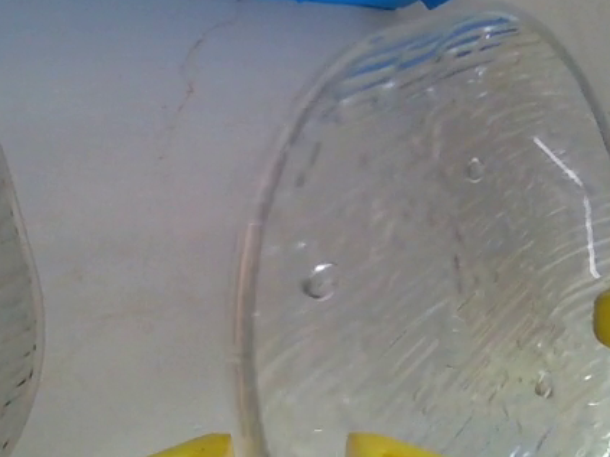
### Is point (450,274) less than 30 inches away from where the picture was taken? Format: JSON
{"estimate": true}

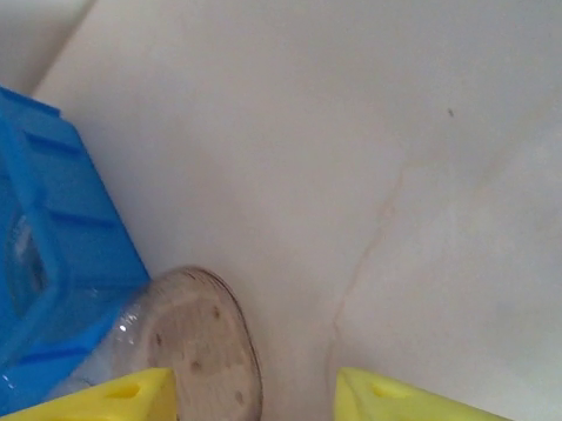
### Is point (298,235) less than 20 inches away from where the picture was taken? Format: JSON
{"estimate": true}

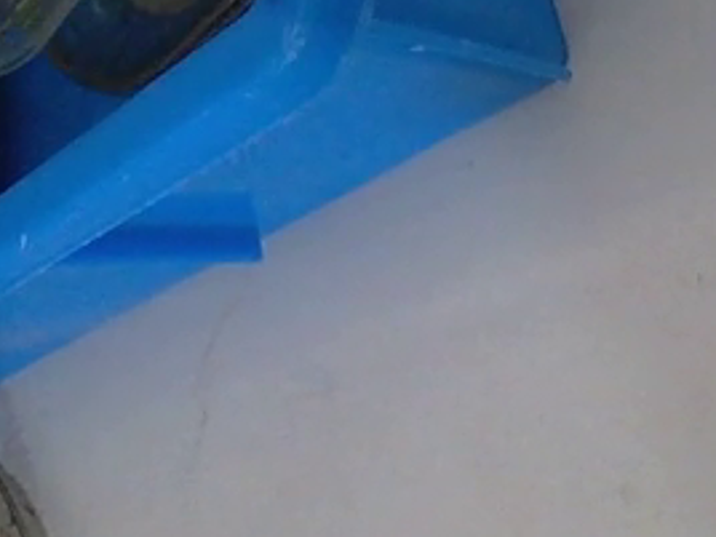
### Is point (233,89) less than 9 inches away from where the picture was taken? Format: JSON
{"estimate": true}

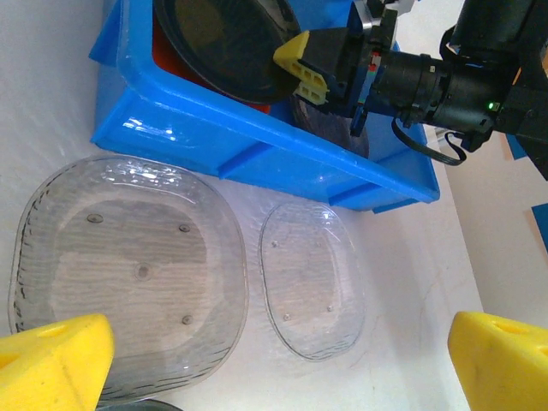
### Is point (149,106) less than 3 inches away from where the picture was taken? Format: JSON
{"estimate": false}

